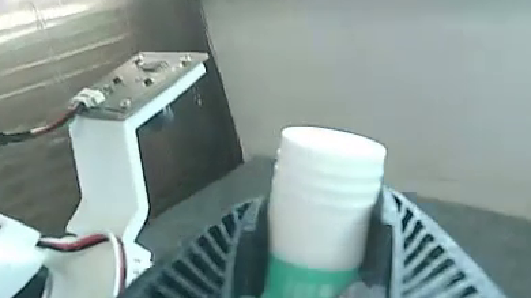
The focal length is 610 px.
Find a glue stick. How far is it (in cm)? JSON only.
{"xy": [327, 176], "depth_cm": 11.8}
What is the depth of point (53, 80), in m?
0.70
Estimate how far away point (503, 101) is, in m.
0.58
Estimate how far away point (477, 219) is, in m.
0.61
